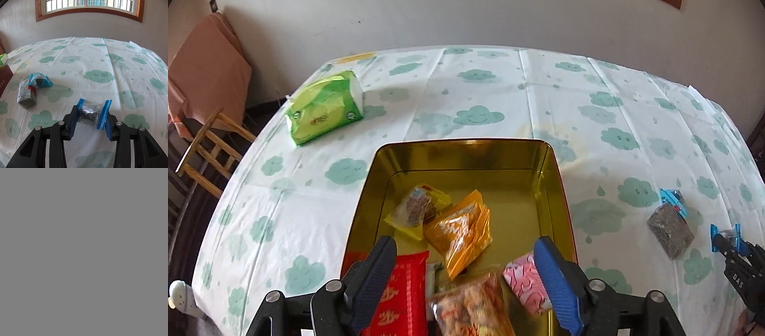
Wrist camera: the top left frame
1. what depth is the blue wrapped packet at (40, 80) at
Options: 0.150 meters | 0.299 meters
0.150 meters
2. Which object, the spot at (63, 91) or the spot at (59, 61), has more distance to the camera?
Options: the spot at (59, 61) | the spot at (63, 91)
the spot at (59, 61)
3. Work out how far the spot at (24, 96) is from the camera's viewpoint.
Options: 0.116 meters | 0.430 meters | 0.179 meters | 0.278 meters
0.116 meters
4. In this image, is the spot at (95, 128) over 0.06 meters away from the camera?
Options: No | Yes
Yes
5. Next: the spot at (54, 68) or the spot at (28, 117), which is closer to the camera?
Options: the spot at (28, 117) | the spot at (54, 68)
the spot at (28, 117)
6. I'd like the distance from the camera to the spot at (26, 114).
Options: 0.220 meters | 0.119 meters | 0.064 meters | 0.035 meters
0.119 meters
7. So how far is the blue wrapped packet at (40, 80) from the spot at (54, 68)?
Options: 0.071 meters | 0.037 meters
0.071 meters
